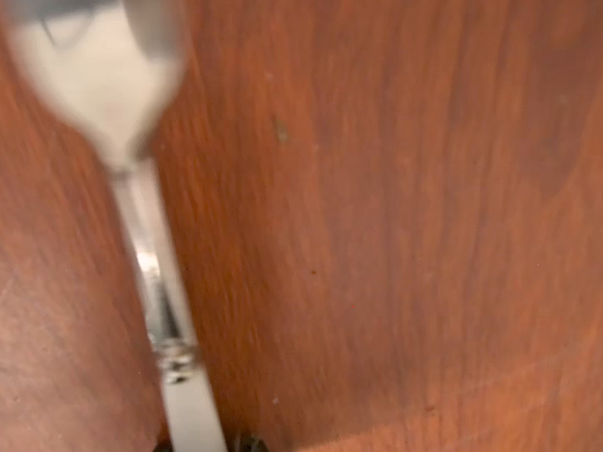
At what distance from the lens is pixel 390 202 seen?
7.6 centimetres

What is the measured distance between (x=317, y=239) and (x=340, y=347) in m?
0.03

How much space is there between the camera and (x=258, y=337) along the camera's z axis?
0.253ft

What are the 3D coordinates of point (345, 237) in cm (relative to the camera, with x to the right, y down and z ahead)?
(0.7, 0.2, 7.5)

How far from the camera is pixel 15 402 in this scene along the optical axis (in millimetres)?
66

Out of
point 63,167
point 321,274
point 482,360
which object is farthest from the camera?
point 482,360

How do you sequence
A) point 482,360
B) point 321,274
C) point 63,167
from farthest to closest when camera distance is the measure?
point 482,360
point 321,274
point 63,167

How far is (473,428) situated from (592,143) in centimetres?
6.6

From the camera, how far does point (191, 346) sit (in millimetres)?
69

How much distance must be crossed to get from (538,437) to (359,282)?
74mm

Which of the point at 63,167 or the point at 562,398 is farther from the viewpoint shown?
the point at 562,398

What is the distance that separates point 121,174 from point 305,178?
0.104 ft

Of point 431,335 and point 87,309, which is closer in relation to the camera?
point 87,309

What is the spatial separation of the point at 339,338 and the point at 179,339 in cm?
3.5

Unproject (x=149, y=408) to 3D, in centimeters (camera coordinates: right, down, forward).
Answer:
(-3.4, 3.8, 7.5)

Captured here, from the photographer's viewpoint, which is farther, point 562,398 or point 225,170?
point 562,398

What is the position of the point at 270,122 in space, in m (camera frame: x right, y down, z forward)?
(-0.006, -0.016, 0.064)

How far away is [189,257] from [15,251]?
3.1cm

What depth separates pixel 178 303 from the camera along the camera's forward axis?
0.07 meters

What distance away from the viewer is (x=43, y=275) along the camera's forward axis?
59 millimetres

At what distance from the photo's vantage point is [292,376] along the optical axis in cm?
8.3

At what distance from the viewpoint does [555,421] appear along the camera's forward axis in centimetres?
11.3

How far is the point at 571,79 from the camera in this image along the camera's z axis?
7.8 cm
